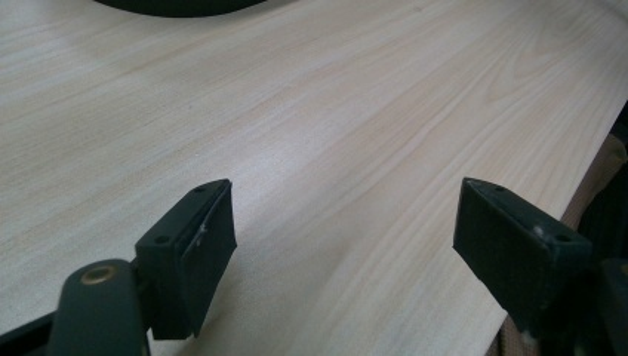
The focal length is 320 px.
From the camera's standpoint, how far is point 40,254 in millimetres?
107

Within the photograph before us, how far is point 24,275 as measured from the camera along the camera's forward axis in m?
0.10

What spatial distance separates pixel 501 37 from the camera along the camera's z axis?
234 millimetres

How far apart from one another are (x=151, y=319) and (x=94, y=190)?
7.6cm

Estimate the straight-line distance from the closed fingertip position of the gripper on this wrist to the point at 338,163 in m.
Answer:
0.04

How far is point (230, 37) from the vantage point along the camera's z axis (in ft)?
0.55

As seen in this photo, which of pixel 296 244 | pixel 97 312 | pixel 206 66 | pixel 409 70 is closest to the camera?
pixel 97 312

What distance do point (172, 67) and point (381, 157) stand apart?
0.357 feet

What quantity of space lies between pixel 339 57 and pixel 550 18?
0.688 ft

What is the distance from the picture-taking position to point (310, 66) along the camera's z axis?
0.569ft

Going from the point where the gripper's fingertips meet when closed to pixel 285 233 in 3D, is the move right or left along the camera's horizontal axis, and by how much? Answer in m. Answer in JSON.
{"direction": "left", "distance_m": 0.021}

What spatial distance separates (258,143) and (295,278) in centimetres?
6.1

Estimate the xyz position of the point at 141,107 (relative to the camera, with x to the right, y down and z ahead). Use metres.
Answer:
(-0.075, -0.031, 0.138)

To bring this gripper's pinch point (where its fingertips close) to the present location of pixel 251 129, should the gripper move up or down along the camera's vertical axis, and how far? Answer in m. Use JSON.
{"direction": "up", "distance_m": 0.030}

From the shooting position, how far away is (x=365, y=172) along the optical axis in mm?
153

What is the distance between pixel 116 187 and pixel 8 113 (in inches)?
2.02

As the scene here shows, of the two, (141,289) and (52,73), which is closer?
(141,289)

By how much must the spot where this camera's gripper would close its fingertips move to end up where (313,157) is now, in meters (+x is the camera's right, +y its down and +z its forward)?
(-0.010, -0.017, 0.036)

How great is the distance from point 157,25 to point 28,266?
11.9 centimetres

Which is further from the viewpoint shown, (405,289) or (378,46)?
(378,46)

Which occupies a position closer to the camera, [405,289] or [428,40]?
[405,289]

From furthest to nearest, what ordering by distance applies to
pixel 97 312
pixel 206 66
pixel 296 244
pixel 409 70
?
pixel 409 70 > pixel 206 66 > pixel 296 244 > pixel 97 312

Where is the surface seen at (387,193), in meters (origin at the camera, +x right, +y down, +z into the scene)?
(0.034, 0.007, 0.151)

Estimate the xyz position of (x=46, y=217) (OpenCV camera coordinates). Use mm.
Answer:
(-94, 14, 112)

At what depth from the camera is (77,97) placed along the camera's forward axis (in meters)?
0.13

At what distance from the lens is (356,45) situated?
19.0 cm

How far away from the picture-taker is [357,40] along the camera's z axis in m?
0.19
